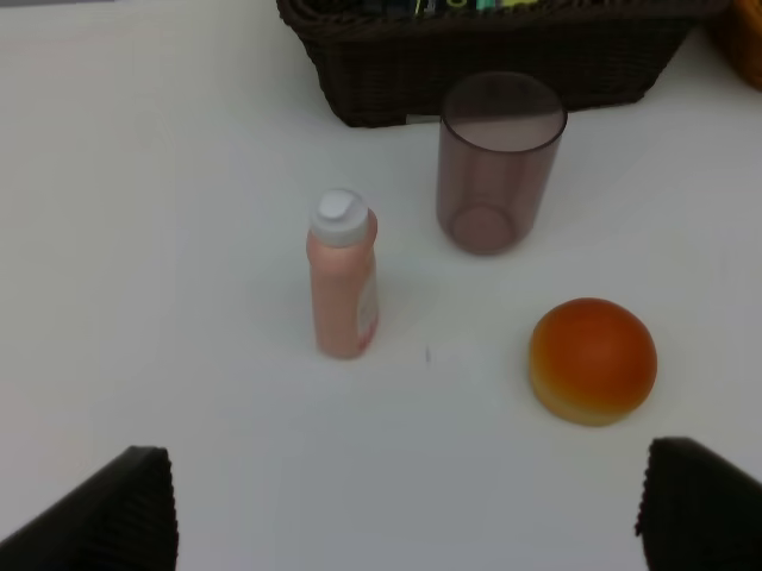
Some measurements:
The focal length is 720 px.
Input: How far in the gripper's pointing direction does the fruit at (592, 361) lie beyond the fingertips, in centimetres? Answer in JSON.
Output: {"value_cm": 22.0}
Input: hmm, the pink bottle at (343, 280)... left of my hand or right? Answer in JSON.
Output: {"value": "left"}
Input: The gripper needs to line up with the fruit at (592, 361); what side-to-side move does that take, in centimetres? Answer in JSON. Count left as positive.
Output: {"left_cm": -10.1}
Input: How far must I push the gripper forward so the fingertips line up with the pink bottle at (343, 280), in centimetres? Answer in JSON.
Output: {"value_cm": 22.1}
